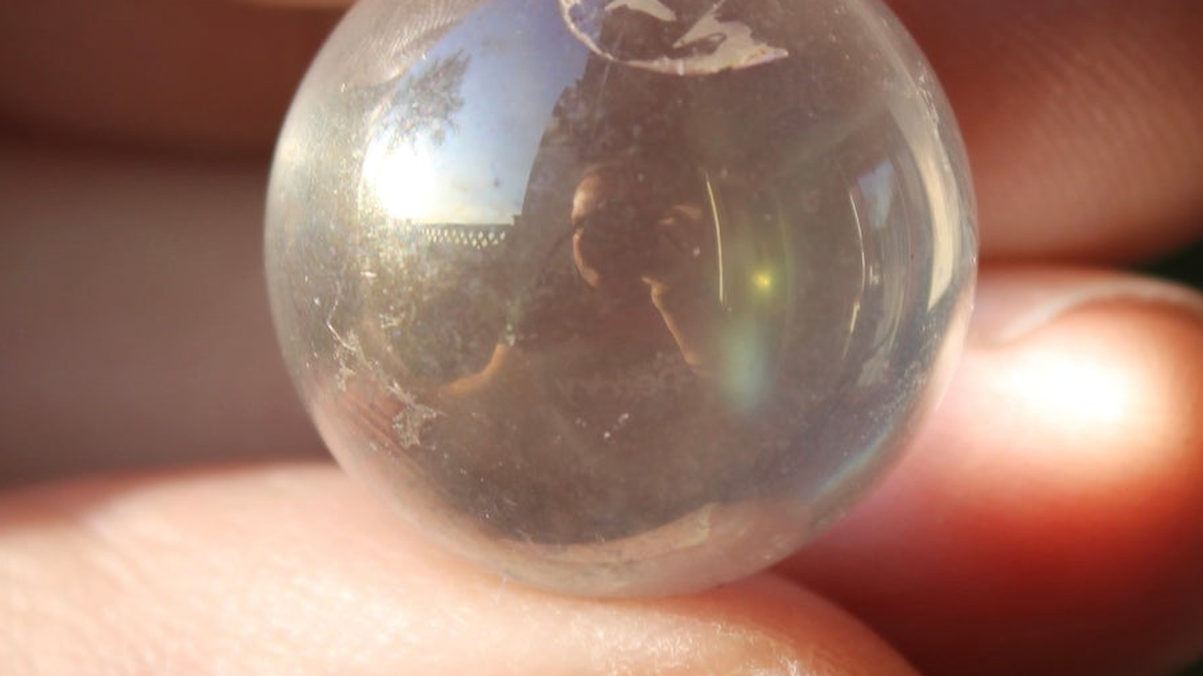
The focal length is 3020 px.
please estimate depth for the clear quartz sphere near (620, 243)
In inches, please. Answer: 3.3 inches
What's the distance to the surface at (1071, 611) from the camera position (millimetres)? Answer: 106 millimetres
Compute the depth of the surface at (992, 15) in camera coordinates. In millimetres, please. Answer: 113 millimetres
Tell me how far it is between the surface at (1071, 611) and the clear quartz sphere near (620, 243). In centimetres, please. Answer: 3.1 centimetres
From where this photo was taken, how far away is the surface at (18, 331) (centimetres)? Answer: 11.9 centimetres
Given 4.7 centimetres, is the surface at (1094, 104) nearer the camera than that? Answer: nope
